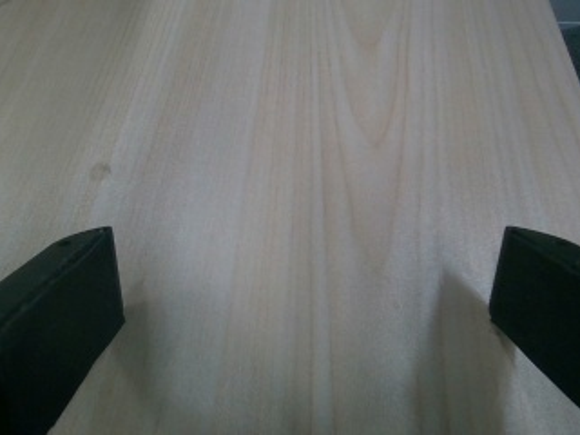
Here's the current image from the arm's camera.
viewer distance to pixel column 280, row 66: 13.6 cm.
viewer distance to pixel column 234, row 352: 9.2 cm.
viewer distance to pixel column 296, row 258: 10.4 cm.
viewer distance to pixel column 234, row 62: 13.6 cm.
